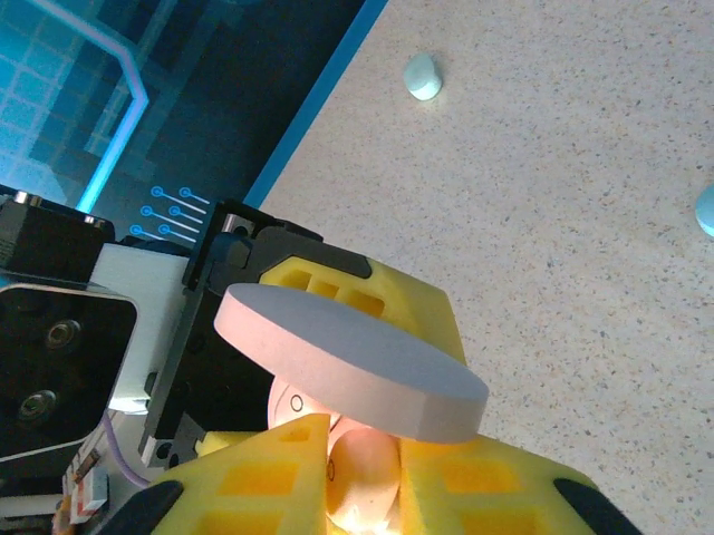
[request] Estimate the distance from the camera to the pale disc at 423,77. (in cm) Just the number.
[reply] 51.4
[request] The point at 512,273 or the lid at 346,356: which one is nearer the camera?
[reply] lid at 346,356
[request] Estimate the camera's range to the pink earbud at 363,464. (in cm) Just the number.
[reply] 8.0
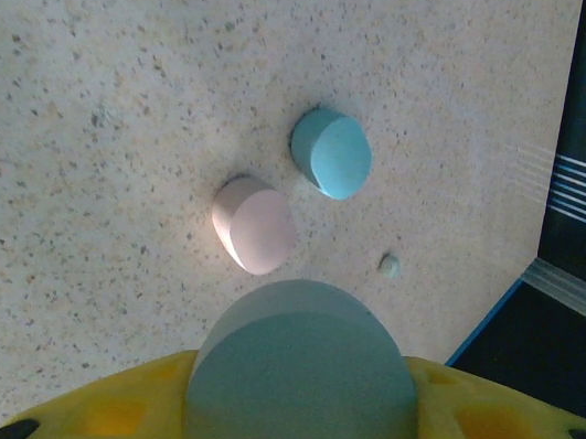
[request] Estimate the distance from the camera to the pink case at 254,224. (in cm) Just the number.
[reply] 23.1
[request] The blue case at 331,154 or the pale green oval charging case at 295,343: which one is nearer the camera?
[reply] pale green oval charging case
[request] Estimate the camera's range to the point at 419,417. (in cm) Just the number.
[reply] 6.8
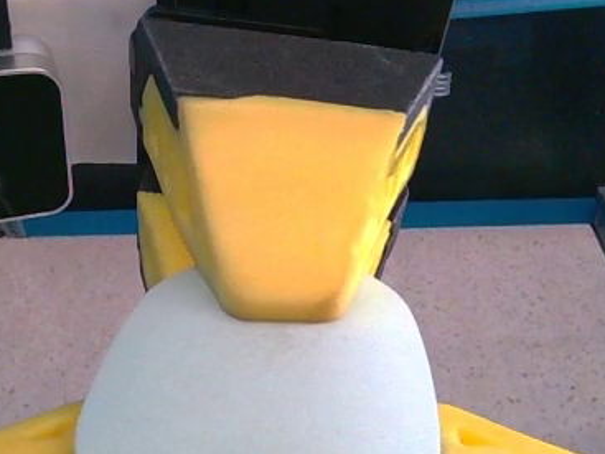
[request] Estimate the distance from the camera to the case at 261,421. (in cm) Just the number.
[reply] 6.4
[request] The point at 506,319 or the point at 137,139: which one is nearer the camera?
[reply] point at 137,139
[request] Estimate the camera's range to the point at 261,88. (in cm) Just the number.
[reply] 9.5
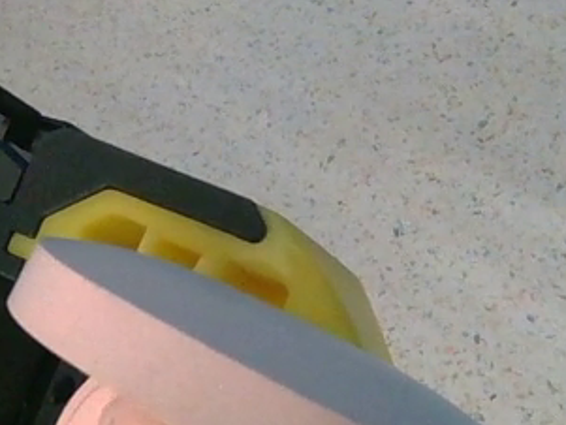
[request] Estimate the distance from the camera to the point at 19,420. (in cm) Just the number.
[reply] 15.0
[request] The point at 85,160 or the point at 416,25: which one is nearer the camera?
[reply] point at 85,160
[request] Estimate the camera's range to the point at 42,173. (in cm) Just the number.
[reply] 12.0
